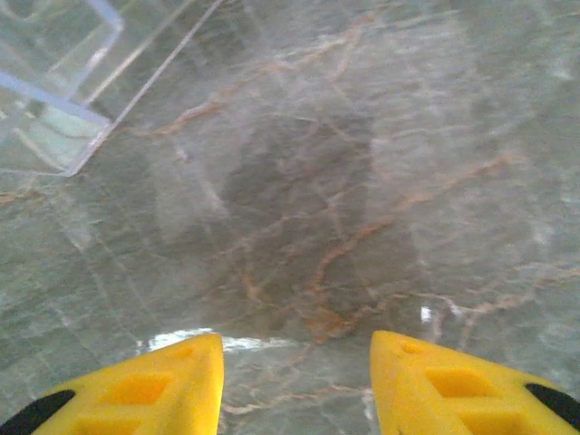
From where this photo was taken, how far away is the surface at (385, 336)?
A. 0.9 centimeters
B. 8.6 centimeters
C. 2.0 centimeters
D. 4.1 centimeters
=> B
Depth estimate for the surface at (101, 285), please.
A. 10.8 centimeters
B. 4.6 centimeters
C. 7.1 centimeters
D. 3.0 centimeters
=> A
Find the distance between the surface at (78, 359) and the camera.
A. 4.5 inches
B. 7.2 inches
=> A
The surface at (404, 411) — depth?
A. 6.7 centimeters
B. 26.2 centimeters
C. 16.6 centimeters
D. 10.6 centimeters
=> A
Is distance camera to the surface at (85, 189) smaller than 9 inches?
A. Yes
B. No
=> A
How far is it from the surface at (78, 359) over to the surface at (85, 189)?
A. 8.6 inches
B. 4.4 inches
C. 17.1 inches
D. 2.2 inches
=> D
